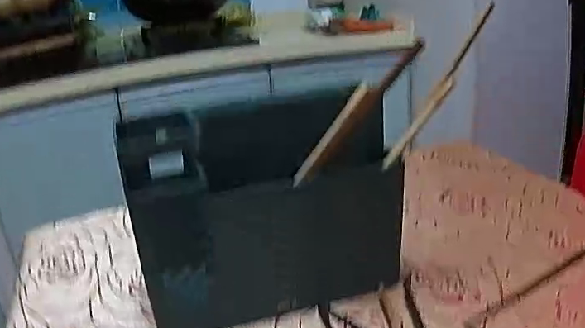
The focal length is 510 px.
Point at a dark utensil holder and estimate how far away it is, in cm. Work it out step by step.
Location: (236, 246)
Edges: (134, 233), (402, 175)
Size in pixels = sqrt((402 - 134)**2 + (233 - 175)**2) = 274 px
Actual size ~ 20.4 cm
Distance = focal length * actual size / size in pixels = 510 * 20.4 / 274 = 38.0 cm
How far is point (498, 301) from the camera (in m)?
0.380
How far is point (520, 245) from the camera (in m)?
0.449
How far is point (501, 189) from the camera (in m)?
0.563
